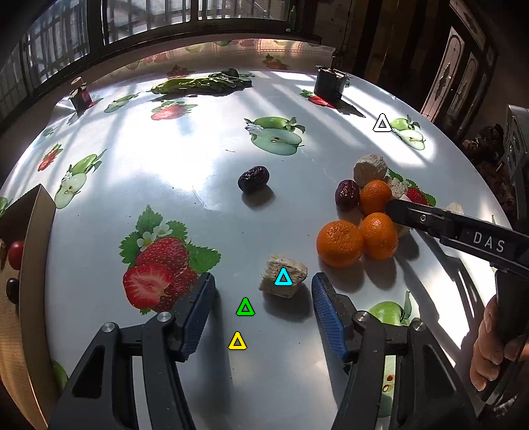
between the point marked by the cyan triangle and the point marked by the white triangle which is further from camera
The point marked by the white triangle.
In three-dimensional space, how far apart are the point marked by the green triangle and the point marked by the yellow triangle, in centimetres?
2.2 centimetres.
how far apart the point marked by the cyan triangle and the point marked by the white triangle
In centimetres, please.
35.3 centimetres.
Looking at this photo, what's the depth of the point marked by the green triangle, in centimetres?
11.6 centimetres.
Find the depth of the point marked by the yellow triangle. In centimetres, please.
10.4 centimetres.
